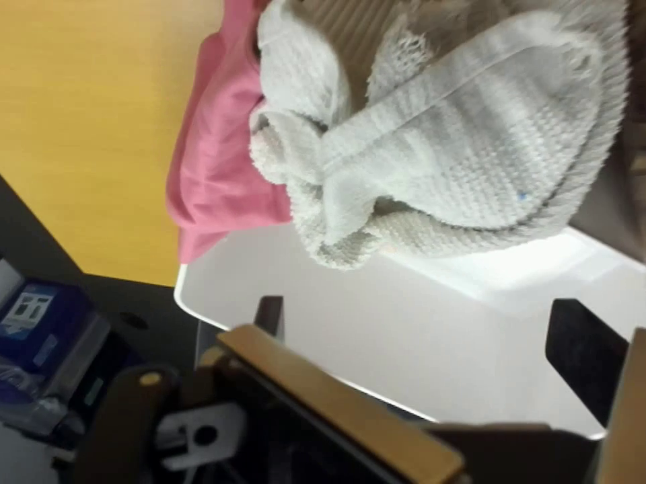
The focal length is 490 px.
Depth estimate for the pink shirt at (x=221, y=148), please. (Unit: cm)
28.7 cm
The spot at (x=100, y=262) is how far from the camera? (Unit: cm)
84.4 cm
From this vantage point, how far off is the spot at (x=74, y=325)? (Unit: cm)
369.4 cm
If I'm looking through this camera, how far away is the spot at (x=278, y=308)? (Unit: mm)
143 mm
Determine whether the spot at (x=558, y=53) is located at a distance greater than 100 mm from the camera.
yep
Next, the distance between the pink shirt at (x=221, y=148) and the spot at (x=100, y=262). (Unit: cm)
64.9 cm
